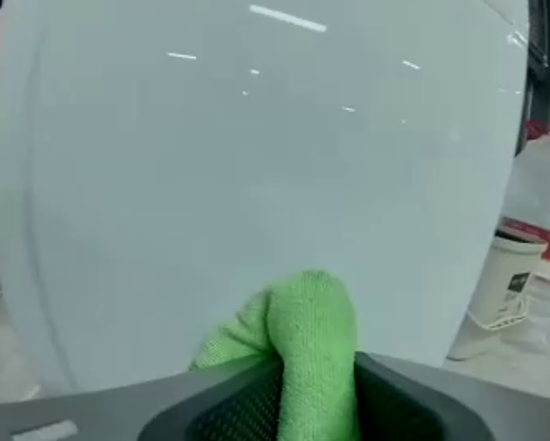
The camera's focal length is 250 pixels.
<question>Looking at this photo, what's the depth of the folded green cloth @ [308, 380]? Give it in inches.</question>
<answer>Depth: 3.6 in.</answer>
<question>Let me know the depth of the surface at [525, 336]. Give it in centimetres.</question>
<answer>Looks like 31.5 cm.</answer>
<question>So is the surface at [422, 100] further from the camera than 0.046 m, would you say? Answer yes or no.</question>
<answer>yes</answer>
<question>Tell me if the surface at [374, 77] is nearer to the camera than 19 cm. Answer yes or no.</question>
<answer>yes</answer>
